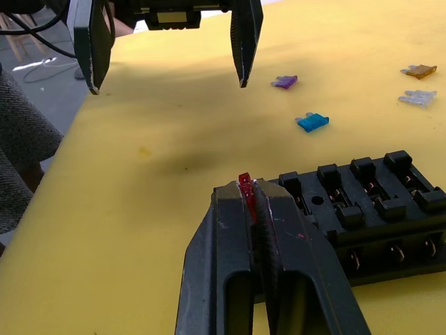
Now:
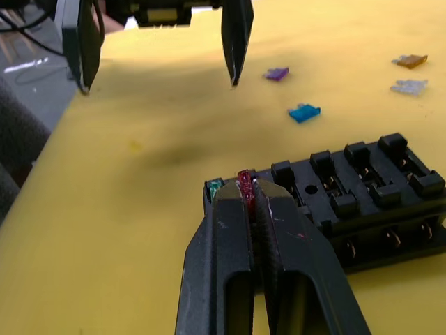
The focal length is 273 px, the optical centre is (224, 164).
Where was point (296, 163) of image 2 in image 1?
[303, 175]
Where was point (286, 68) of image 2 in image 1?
[295, 76]
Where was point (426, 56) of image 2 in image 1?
[435, 67]
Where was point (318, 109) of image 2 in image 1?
[327, 118]
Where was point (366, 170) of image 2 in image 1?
[372, 185]
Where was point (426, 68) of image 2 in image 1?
[435, 78]
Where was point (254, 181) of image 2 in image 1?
on the gripper
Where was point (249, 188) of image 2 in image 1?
on the gripper
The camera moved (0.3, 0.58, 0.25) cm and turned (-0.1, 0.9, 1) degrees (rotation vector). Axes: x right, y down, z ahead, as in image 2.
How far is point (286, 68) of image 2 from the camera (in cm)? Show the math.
Match in image 1: (295, 76)
Lens distortion: small
Corrected for the turn = (295, 76) rotated by (0.1, -0.9, -1) degrees = (289, 75)
Parallax in y = 75 − 68 = 7 px, too small to triangulate
Estimated depth ≈ 27.2 cm
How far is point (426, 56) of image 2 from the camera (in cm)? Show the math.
Match in image 1: (435, 67)
Lens distortion: small
Corrected for the turn = (435, 67) rotated by (0.1, -0.9, -1) degrees = (427, 64)
Parallax in y = 64 − 56 = 8 px, too small to triangulate
Estimated depth ≈ 24.7 cm
